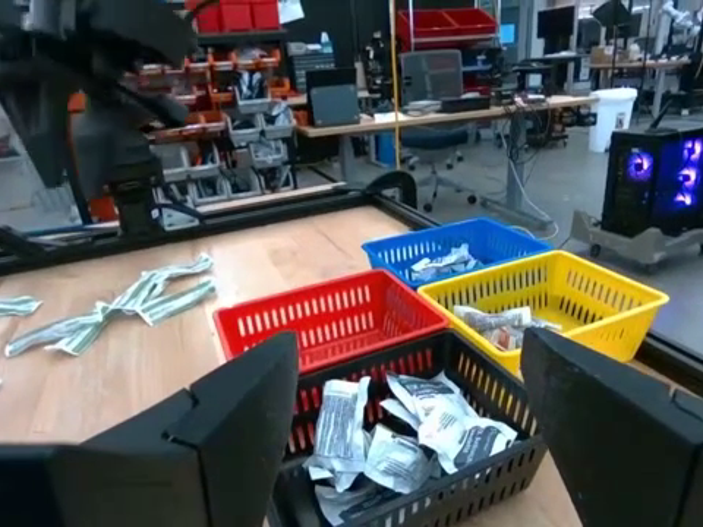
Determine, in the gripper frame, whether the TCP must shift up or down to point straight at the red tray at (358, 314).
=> down
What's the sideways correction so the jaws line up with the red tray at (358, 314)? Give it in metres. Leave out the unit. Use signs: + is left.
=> +0.014
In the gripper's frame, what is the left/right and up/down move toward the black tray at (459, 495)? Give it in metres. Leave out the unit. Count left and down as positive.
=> -0.038, +0.134
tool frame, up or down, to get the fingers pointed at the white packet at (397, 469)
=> down
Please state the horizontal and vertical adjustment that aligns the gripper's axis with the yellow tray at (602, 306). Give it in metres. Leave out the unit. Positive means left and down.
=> -0.186, +0.110
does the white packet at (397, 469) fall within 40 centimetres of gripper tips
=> Yep.
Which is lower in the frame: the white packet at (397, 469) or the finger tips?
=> The white packet at (397, 469).
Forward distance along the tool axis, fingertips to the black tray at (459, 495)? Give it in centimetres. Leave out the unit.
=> 8.6
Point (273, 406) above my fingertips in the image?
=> Nope.
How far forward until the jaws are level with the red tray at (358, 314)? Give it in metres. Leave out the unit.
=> 0.285
